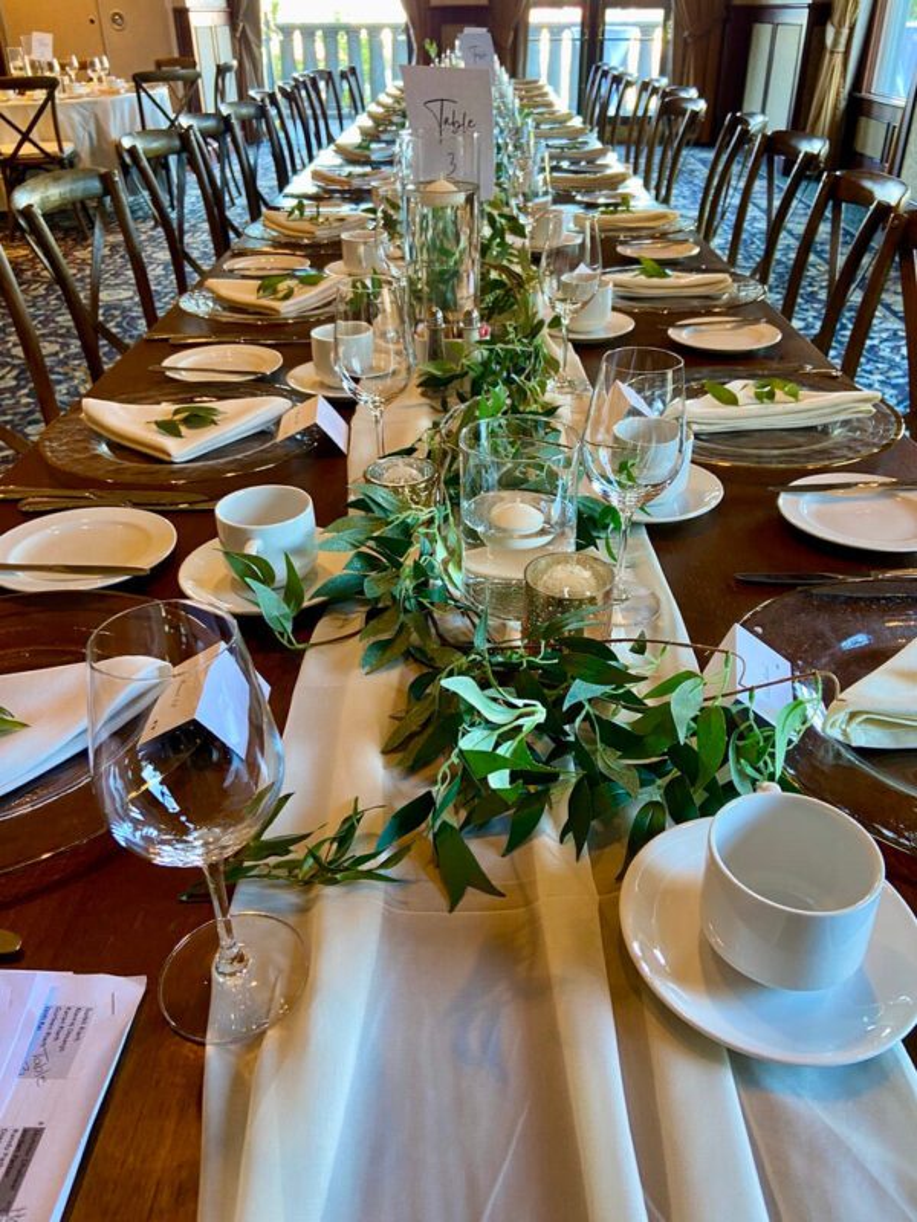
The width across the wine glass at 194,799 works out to 91 mm.
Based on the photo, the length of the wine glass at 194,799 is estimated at 227 mm.
